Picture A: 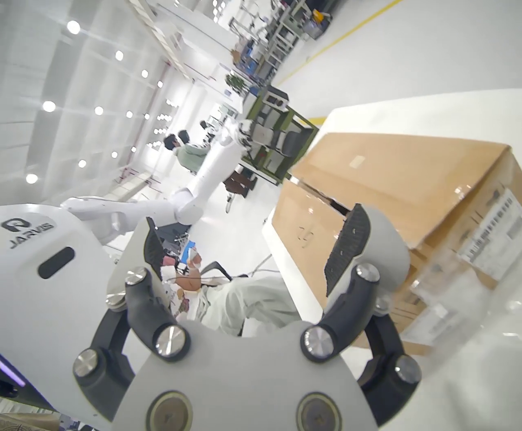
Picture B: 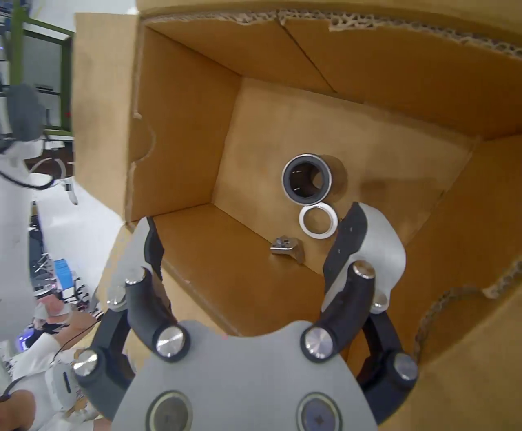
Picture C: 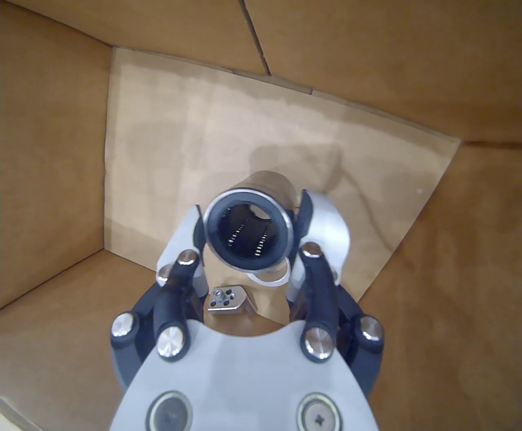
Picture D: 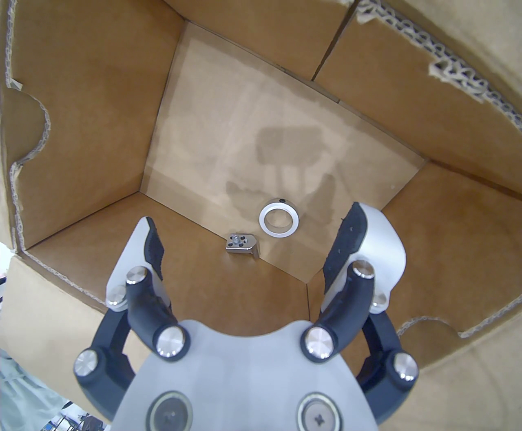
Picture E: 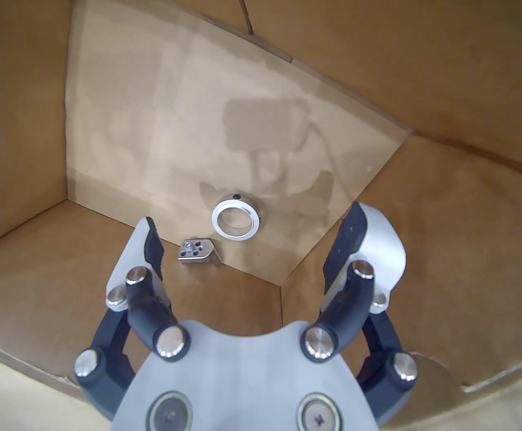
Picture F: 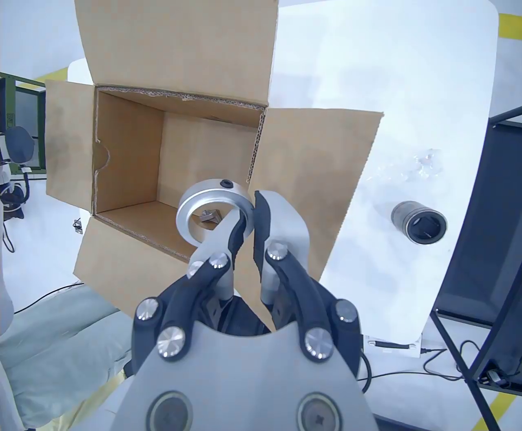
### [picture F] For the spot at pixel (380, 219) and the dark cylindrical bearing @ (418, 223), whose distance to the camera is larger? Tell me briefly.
The spot at pixel (380, 219) is more distant.

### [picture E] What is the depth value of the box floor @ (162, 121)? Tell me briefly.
I'd estimate 6.8 in.

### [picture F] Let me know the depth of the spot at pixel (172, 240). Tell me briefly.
The spot at pixel (172, 240) sits about 13.7 in away.

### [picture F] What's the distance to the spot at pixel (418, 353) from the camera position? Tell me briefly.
Roughly 32.8 in from the viewpoint.

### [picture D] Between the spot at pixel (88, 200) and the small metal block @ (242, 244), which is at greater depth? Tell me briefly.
I think the small metal block @ (242, 244).

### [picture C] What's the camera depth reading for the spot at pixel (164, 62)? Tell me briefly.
Around 6.1 in.

